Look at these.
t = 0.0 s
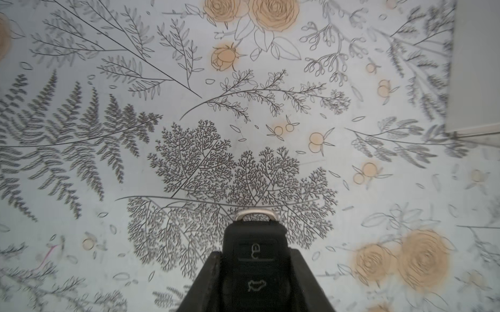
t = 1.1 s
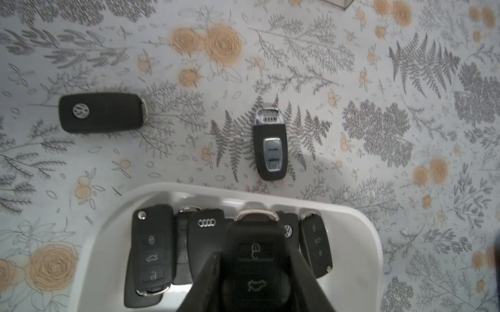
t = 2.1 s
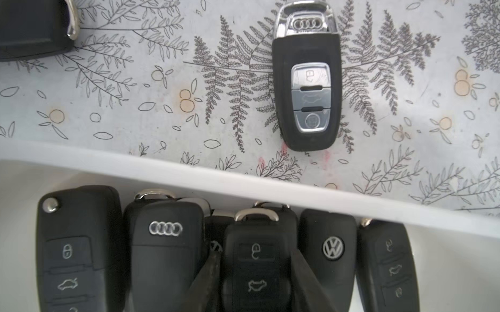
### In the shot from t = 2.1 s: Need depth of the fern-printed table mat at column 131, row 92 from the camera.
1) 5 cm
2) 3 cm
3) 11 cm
3

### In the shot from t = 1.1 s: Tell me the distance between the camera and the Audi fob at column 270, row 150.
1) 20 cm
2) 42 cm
1

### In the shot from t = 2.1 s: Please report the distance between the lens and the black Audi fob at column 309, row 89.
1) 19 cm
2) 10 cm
2

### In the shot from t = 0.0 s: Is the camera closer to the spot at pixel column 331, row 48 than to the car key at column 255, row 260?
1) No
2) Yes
1

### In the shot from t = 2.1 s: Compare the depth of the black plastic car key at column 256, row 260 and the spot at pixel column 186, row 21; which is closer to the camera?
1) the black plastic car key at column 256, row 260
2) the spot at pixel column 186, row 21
1

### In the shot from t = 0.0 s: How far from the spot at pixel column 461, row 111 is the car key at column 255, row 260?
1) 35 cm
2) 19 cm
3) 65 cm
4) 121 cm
2

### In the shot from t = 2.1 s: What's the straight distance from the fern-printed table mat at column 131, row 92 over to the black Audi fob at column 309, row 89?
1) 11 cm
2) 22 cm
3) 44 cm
1

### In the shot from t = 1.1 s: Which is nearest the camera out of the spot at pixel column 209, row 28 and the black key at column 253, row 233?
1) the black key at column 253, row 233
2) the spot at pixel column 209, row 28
1

